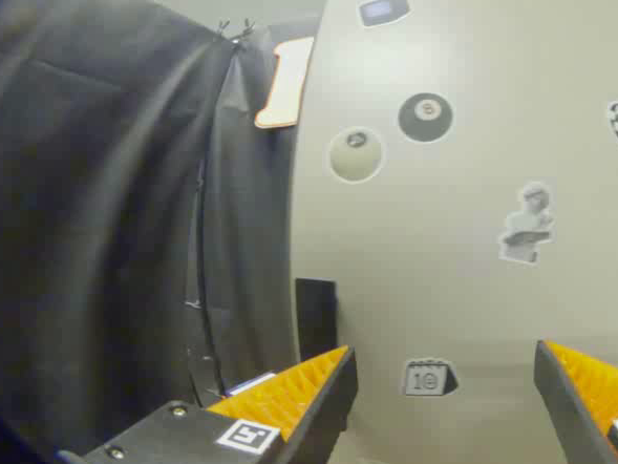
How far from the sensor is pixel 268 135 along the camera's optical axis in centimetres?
80.2

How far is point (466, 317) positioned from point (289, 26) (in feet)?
3.224

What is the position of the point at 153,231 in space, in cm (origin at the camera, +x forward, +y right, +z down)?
(78.8, -39.1, 0.4)

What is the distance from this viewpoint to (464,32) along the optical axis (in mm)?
215

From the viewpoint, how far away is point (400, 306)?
0.233 metres

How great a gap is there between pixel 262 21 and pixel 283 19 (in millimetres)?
78

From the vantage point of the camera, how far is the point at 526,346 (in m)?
0.192

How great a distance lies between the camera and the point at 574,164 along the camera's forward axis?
178 mm

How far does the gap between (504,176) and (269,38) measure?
3.030ft

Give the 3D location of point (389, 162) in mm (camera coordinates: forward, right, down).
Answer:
(238, 56, -58)

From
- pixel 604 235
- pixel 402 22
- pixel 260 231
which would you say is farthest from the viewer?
pixel 260 231

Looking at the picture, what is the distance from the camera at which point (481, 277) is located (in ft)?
0.683

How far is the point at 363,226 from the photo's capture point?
246 mm

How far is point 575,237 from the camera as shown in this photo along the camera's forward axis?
0.179m

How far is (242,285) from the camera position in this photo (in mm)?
807

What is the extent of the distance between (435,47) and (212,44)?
864 mm

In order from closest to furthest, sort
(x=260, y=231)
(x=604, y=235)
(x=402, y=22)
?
(x=604, y=235)
(x=402, y=22)
(x=260, y=231)

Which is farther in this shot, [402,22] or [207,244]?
[207,244]

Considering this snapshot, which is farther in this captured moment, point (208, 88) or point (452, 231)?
point (208, 88)

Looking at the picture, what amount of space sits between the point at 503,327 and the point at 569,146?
0.157m

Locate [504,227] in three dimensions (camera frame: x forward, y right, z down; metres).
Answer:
(0.202, 0.128, -0.003)

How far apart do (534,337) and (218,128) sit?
2.879 feet

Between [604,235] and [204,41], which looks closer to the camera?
[604,235]
